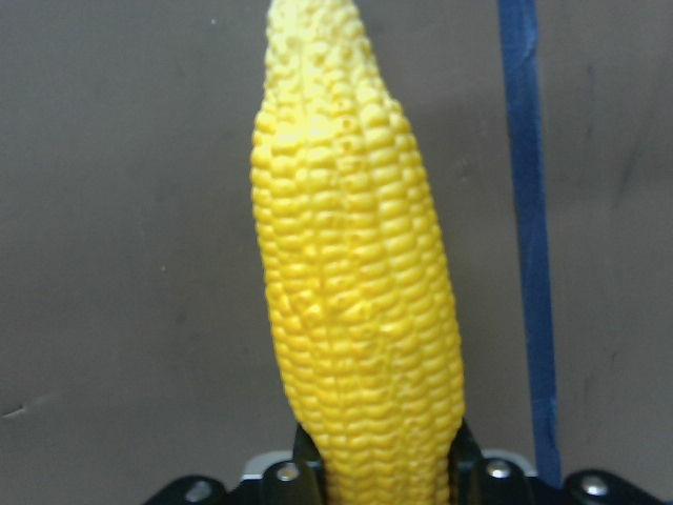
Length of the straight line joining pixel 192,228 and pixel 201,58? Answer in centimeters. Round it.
5 cm.
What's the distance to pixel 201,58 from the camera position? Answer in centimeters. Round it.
14 cm.
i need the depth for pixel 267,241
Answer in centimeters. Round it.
11 cm.
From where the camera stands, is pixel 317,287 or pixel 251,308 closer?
Pixel 317,287.
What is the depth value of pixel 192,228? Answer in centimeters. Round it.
15 cm.
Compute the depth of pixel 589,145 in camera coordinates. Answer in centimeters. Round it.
15 cm.
